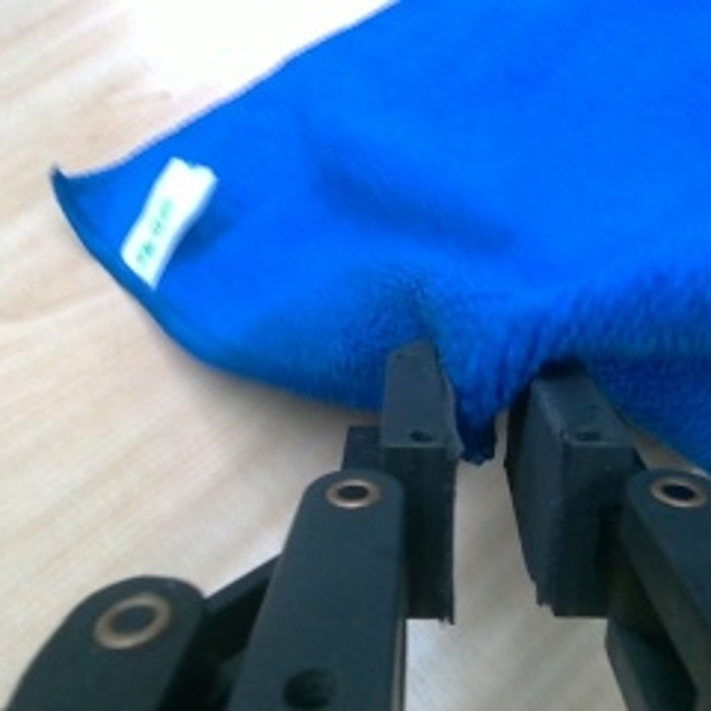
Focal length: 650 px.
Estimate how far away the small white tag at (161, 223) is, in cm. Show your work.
Physical size ≈ 3.4 cm
Endpoints: (133, 268), (198, 166)
Size in the image = √((198 - 133)² + (268 - 166)²) = 121 px
Depth = focal length × physical size / size in the image = 650 × 3.4 / 121 = 18.3 cm
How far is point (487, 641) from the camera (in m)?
0.127
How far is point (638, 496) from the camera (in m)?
0.071
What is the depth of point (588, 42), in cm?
21.2
